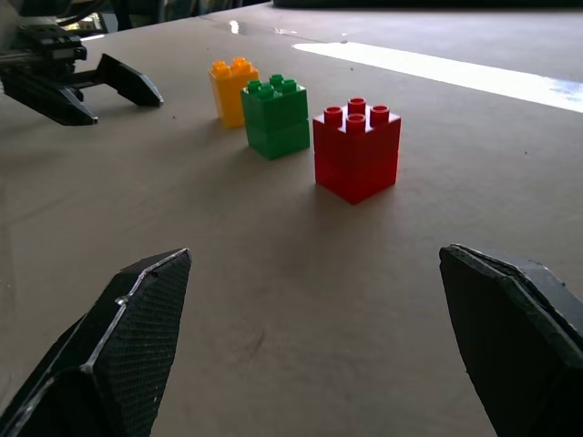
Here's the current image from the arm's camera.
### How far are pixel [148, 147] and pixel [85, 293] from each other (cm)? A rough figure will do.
14 cm

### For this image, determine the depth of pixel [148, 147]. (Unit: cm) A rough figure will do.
26 cm

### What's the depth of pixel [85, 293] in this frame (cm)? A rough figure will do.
15 cm

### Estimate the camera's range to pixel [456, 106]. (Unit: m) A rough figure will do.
0.26 m

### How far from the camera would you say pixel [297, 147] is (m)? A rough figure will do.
0.24 m

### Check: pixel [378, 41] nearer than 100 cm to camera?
Yep

